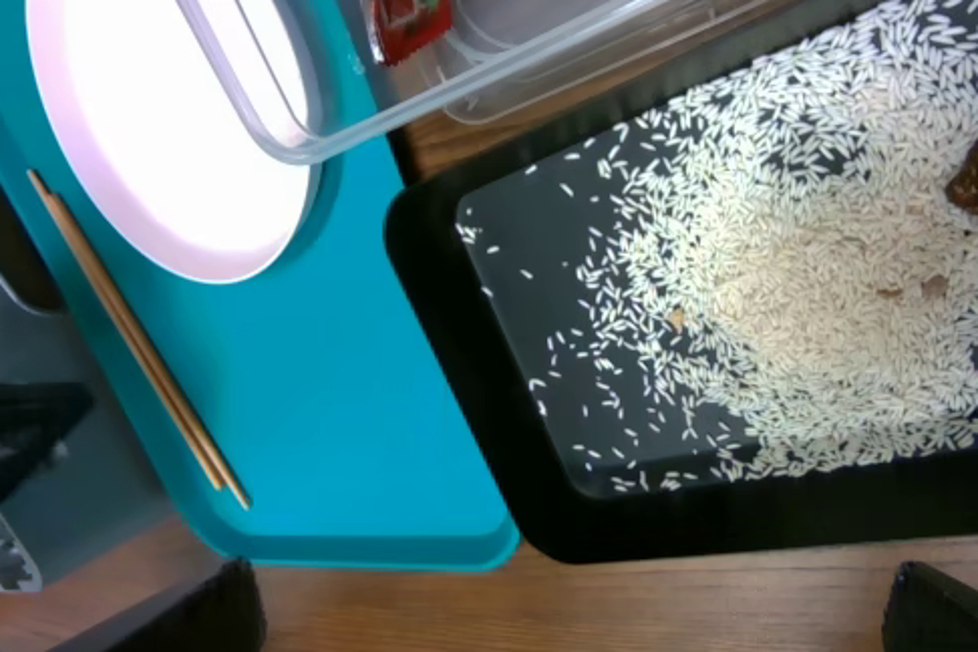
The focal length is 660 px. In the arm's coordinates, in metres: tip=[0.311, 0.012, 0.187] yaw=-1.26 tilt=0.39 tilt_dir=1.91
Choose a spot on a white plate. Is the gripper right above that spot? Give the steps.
White plate: pixel (202, 200)
Spot straight below the gripper: (757, 253)
Offset right in the picture ≈ -0.298 m
Offset up in the picture ≈ -0.004 m
Picture right, in the arm's axes = (cos(yaw), sin(yaw)) = (cos(-1.26), sin(-1.26)) = (0.306, -0.952)
Picture up, in the arm's axes = (-sin(yaw), cos(yaw)) = (0.952, 0.306)
Move = offset right × picture right + offset up × picture up = -0.298 × (0.306, -0.952) + (-0.004) × (0.952, 0.306) = (-0.095, 0.282) m
Goal = tip + move = (0.311, 0.012) + (-0.095, 0.282) = (0.216, 0.294) m
Distance to move = √((-0.095)² + 0.282²) = 0.298 m
Lined up (within 0.02 m)? 0.298 ≥ 0.02, so no
